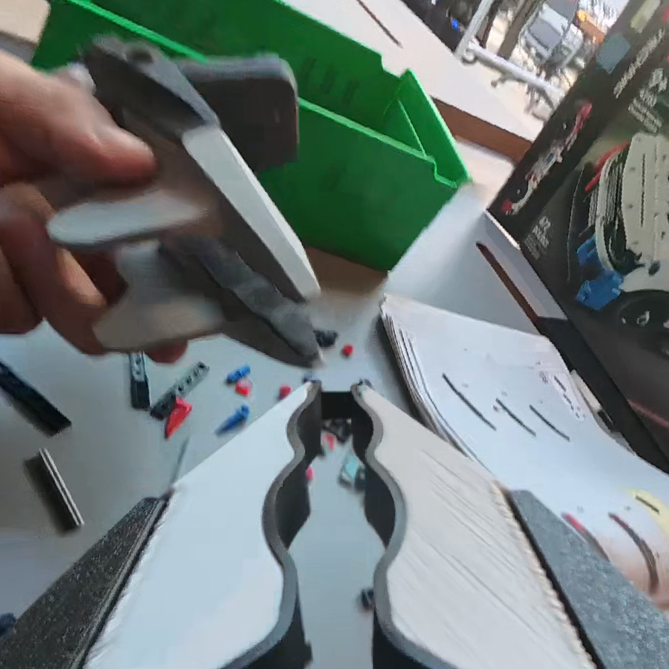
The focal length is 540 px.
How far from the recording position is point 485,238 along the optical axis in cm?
66.2

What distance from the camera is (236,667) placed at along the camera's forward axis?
0.196 ft

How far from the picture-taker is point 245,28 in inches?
21.21

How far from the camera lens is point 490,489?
9.3 cm

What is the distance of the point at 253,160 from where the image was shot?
0.28m

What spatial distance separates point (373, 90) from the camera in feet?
1.93

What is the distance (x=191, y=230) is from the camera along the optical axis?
0.17 meters

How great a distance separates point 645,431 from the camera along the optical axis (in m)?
0.49

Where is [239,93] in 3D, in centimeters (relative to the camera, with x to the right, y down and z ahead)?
(-4.1, -10.1, 26.8)

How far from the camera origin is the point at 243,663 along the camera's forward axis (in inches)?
2.37
